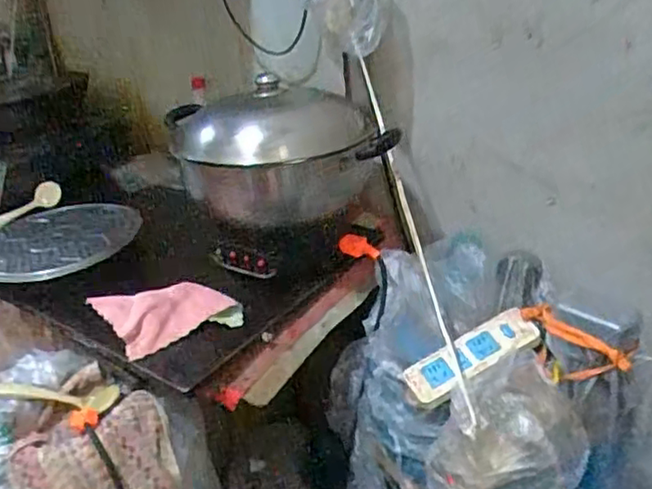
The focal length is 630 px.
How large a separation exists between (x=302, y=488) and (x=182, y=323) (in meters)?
0.40

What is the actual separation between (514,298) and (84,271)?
66.4 cm

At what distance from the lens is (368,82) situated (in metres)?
1.08

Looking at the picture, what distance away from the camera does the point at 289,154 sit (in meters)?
0.90

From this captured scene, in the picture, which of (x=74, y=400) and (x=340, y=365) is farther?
(x=340, y=365)

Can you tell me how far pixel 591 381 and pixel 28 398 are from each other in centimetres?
74.6

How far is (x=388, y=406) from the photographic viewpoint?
0.88 metres

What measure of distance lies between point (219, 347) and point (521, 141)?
22.83 inches

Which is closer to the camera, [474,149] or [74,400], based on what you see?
[74,400]

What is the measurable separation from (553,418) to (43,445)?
626mm

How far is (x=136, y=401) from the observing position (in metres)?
0.85

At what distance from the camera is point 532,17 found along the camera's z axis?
97.9 cm

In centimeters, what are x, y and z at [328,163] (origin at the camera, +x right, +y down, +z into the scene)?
(0.3, -11.5, 90.8)

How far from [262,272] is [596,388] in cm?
50.4

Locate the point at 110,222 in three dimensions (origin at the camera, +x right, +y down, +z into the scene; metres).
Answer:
(-0.386, -0.039, 1.114)

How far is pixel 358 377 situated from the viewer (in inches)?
40.31

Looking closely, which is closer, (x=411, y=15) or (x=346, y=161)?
(x=346, y=161)

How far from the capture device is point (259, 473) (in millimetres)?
1081

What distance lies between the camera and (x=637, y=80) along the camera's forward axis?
915 mm

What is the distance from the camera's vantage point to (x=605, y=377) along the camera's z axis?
0.76 metres

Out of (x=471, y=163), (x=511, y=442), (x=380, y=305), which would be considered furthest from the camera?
(x=471, y=163)

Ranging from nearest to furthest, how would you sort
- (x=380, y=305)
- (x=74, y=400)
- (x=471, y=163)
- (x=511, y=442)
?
(x=511, y=442) → (x=74, y=400) → (x=380, y=305) → (x=471, y=163)

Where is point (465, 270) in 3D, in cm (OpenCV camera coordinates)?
(19.9, 3.7, 92.0)
